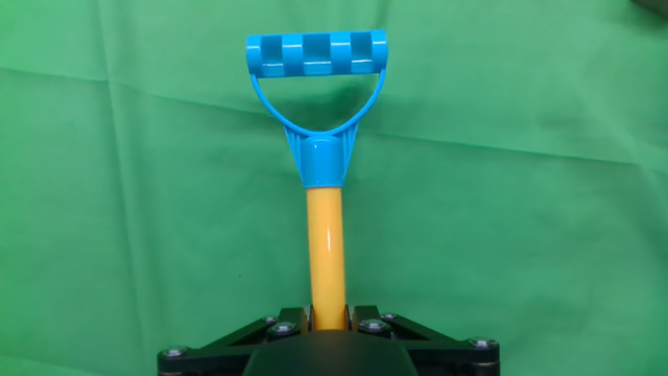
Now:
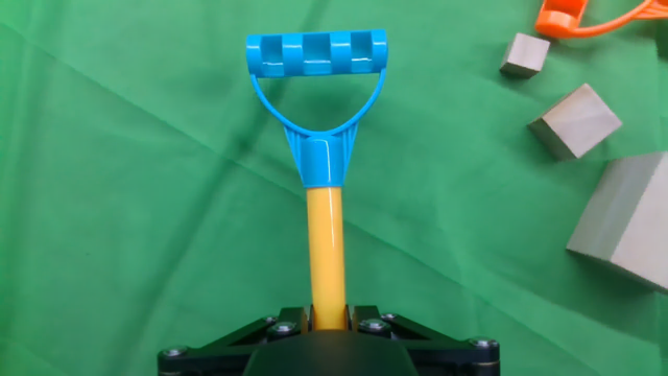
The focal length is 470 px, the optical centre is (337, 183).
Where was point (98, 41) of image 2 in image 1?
[180, 63]
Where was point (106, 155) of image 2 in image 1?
[225, 169]
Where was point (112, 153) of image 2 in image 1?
[230, 165]
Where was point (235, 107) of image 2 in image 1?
[339, 78]
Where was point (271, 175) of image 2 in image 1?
[399, 131]
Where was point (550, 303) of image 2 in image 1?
out of view
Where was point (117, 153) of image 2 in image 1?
[235, 163]
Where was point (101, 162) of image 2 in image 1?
[222, 178]
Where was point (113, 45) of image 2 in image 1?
[196, 62]
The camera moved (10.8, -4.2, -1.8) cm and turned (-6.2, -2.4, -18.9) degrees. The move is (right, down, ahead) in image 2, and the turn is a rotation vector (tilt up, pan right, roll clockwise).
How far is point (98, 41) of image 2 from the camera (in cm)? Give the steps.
In image 1: (180, 63)
Lens distortion: small
Without the rotation = (180, 63) rotated by (6.2, 2.4, 18.9) degrees = (252, -34)
Parallax in x = 252 - 98 = 154 px
Pixels from centre = 252 - 337 = -85 px
Depth = (focal length × move right - pixels from centre × move ahead) / parallax = (470 × 10.8 - (-85) × (-1.8)) / 154 = (5076 - 153) / 154 = 4923 / 154 = 32.0 cm
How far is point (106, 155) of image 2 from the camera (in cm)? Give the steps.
In image 1: (225, 169)
Lens distortion: small
Without the rotation = (225, 169) rotated by (6.2, 2.4, 18.9) degrees = (263, 86)
Parallax in x = 263 - 106 = 157 px
Pixels from centre = 263 - 337 = -74 px
Depth = (focal length × move right - pixels from centre × move ahead) / parallax = (470 × 10.8 - (-74) × (-1.8)) / 157 = (5076 - 133.2) / 157 = 4942.8 / 157 = 31.5 cm
